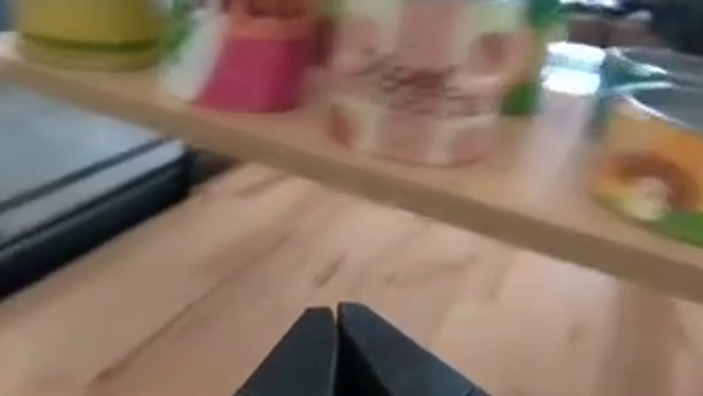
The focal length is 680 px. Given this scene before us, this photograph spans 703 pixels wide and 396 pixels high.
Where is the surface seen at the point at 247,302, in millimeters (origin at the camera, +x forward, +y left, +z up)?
(405, 63, -63)

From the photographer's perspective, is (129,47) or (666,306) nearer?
(129,47)

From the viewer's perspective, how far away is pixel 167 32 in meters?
0.269

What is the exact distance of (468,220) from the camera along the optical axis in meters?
0.227

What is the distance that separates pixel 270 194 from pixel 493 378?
9.64 inches

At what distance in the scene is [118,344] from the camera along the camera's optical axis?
0.348m

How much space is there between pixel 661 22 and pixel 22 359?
48.4 centimetres

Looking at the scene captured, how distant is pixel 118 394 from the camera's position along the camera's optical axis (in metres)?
0.313

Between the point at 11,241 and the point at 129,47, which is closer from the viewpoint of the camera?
the point at 129,47

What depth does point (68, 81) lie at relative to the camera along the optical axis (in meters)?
0.276

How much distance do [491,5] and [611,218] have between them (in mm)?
78

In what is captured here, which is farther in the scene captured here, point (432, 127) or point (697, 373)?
point (697, 373)

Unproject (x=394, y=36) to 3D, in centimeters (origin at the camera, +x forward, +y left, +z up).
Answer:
(22.8, -1.3, 5.3)

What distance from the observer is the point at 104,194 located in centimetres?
46.6

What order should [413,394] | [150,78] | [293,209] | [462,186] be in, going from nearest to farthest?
[413,394] → [462,186] → [150,78] → [293,209]

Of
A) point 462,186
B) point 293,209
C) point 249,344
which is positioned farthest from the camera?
point 293,209

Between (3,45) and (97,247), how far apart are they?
0.556 ft

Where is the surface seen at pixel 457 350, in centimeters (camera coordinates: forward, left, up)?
(39.7, -5.9, -8.7)

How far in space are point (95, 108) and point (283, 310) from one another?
17.9 cm

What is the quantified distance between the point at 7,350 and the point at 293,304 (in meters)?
0.163

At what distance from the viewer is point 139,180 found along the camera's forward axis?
1.633ft

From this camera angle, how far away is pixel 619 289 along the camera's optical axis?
19.67 inches

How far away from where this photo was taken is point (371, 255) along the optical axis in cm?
48.5
